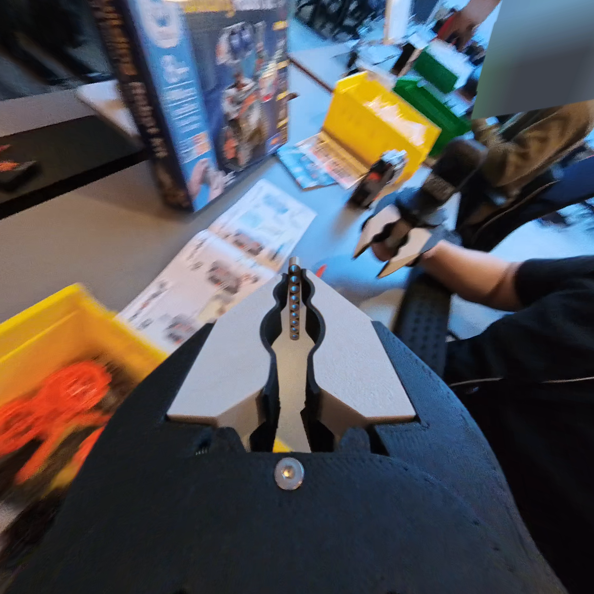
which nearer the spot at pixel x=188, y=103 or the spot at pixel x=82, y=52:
spot at pixel x=188, y=103
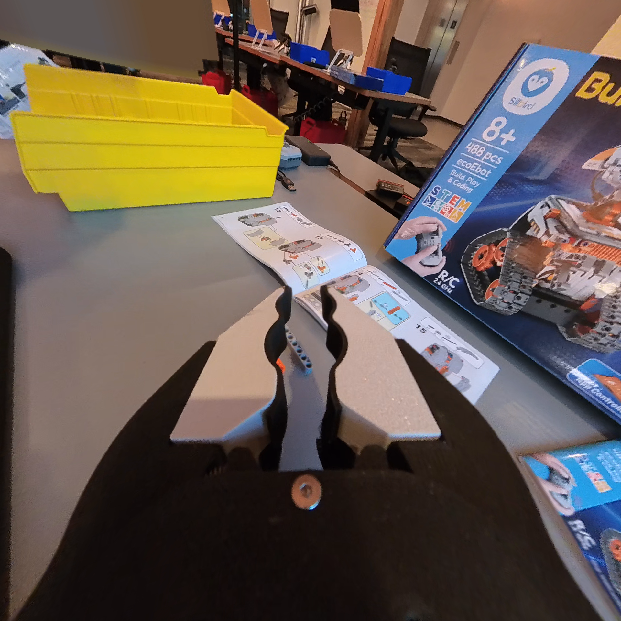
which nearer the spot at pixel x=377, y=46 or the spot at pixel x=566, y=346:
spot at pixel x=566, y=346
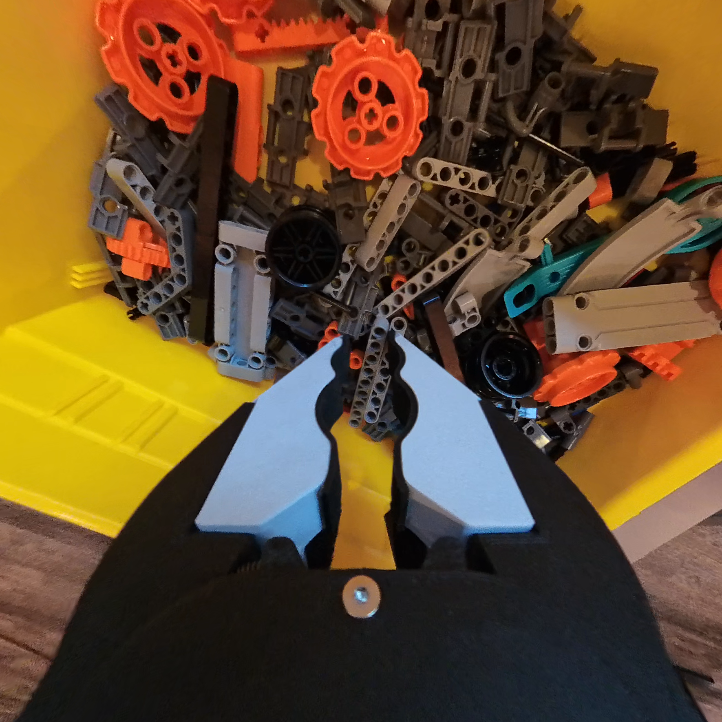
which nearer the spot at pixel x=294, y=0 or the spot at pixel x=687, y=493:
spot at pixel x=294, y=0
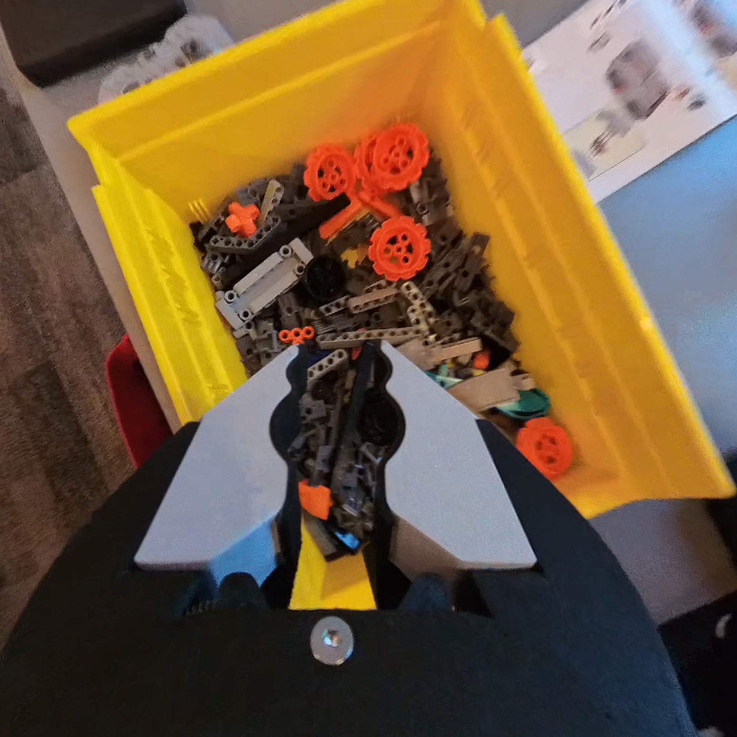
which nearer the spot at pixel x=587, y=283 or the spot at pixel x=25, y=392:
spot at pixel x=587, y=283
